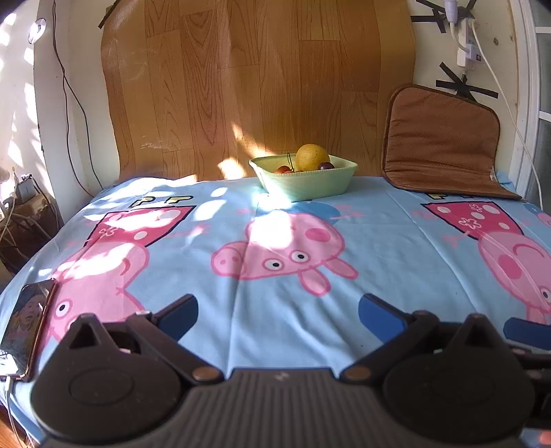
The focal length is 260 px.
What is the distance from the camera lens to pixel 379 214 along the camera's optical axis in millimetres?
375

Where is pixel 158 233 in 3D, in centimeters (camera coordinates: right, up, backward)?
(-18.5, 0.5, -35.4)

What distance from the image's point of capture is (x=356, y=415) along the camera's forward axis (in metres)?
0.043

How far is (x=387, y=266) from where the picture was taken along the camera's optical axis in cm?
26.6

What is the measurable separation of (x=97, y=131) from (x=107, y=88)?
13.2 centimetres

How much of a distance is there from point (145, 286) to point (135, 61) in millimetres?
561

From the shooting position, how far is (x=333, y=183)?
0.431 meters

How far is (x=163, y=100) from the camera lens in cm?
51.4

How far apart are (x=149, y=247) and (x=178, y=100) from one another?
1.315ft

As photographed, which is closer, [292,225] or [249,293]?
[249,293]

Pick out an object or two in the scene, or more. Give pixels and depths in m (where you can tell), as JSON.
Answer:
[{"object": "dark plum", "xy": [325, 166], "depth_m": 0.421}, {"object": "sheet", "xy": [282, 310], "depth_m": 0.224}, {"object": "wood-grain board", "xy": [258, 86], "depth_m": 0.496}, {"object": "yellow fruit", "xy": [311, 157], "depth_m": 0.441}, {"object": "brown cushion", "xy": [440, 137], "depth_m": 0.521}, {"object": "phone", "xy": [25, 327]}]

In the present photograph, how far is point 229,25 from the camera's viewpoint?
0.416 m

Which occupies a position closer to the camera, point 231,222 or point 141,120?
point 231,222

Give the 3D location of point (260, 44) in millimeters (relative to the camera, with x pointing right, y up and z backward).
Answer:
(-46, 419, -443)

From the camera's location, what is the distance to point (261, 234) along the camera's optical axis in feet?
1.105

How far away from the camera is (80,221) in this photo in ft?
1.325

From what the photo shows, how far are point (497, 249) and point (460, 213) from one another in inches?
4.59

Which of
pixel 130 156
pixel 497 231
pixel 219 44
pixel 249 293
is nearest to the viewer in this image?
pixel 249 293
